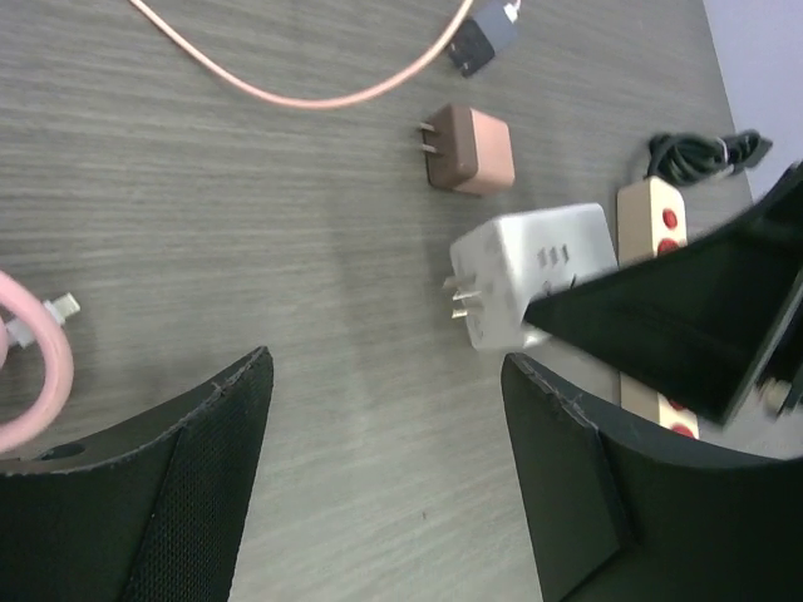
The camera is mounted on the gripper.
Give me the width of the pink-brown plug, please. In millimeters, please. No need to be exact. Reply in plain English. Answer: 49 mm
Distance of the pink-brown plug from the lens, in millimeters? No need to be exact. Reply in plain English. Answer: Somewhere near 261 mm.
